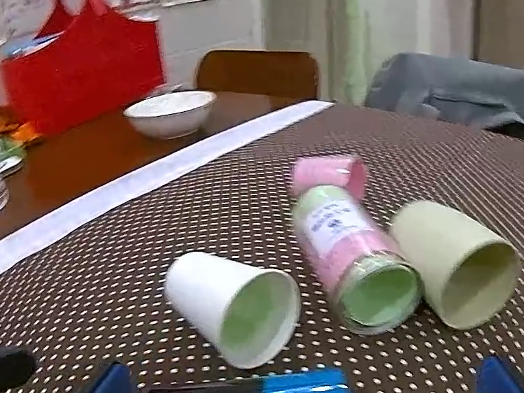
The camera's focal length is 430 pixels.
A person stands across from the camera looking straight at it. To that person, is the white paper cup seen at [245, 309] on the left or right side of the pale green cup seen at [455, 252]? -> right
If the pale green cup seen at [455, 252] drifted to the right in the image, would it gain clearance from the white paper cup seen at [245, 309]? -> yes
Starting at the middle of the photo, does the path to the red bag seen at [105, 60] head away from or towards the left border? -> towards
